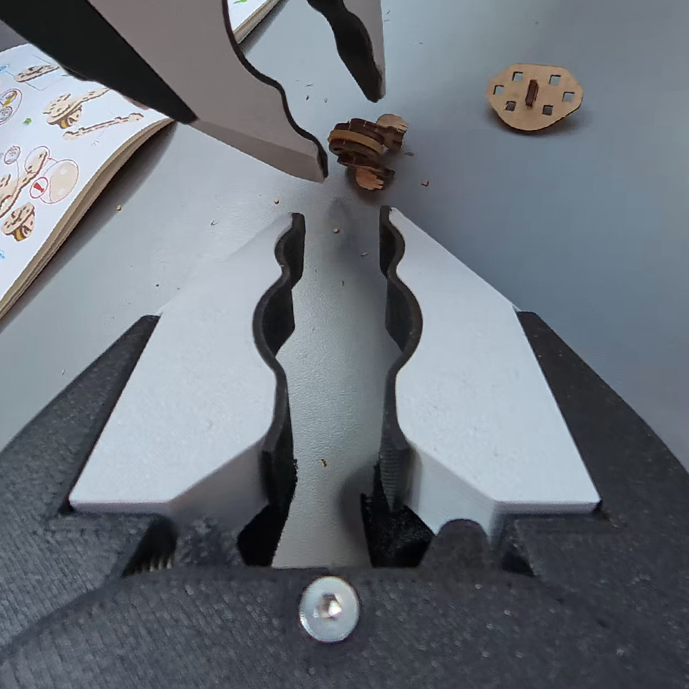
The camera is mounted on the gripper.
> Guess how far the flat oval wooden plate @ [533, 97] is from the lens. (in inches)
6.4 inches
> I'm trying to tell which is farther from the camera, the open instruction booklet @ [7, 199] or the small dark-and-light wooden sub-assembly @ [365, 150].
the open instruction booklet
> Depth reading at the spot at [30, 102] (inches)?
9.3 inches
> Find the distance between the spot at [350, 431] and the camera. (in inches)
6.3 inches
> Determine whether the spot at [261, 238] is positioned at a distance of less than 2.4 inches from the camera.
no
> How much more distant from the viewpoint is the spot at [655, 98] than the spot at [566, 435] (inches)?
3.3 inches
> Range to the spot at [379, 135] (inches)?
6.7 inches
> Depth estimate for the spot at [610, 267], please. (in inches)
5.9 inches
